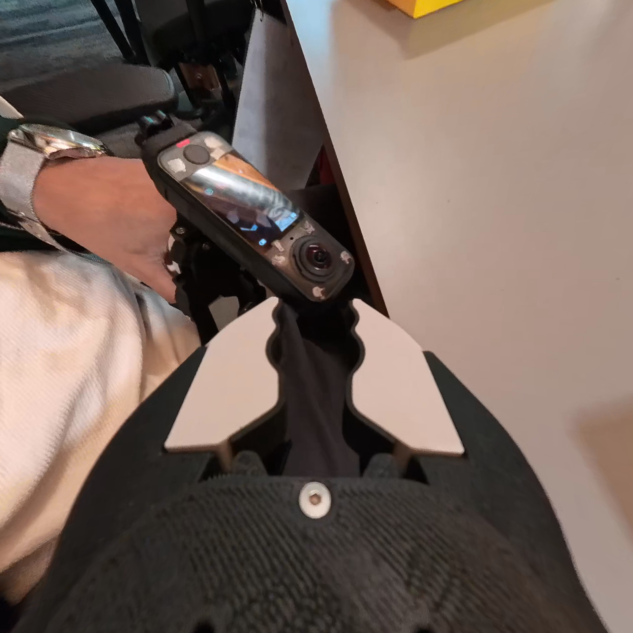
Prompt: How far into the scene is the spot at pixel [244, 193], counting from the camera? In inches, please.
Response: 5.1 inches

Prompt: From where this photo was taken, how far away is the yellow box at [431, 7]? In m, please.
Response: 0.331 metres

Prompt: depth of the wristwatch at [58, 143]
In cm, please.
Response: 15.9 centimetres

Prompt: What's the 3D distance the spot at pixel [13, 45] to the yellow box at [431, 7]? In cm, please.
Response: 334.0 centimetres

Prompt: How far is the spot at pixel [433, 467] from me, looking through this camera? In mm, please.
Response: 60 millimetres

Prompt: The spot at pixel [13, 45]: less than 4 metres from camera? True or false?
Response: True

